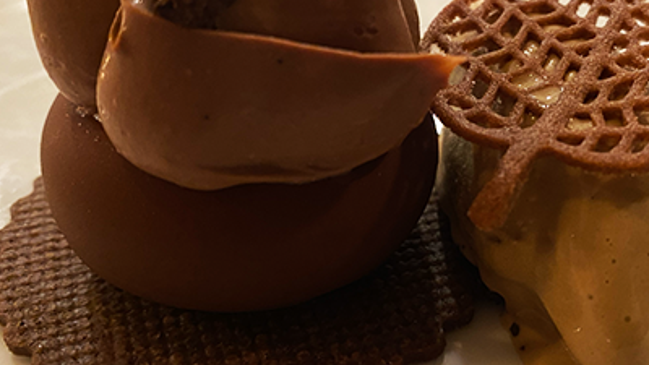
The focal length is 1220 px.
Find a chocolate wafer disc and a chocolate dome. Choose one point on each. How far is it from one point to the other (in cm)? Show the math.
Chocolate wafer disc: pixel (221, 344), depth ~ 20.2 cm
Chocolate dome: pixel (227, 223), depth ~ 18.7 cm
Difference across the image ~ 2.1 cm
Depth difference = 20.2 - 18.7 = 1.5 cm
Distance = sqrt(difference across the image**2 + depth difference**2) = sqrt(2.1**2 + 1.5**2) = 2.6 cm
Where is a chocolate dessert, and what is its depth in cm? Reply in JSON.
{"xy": [232, 166], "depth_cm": 17.5}
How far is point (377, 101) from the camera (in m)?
0.175
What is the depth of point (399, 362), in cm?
19.9
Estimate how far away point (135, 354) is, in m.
0.200
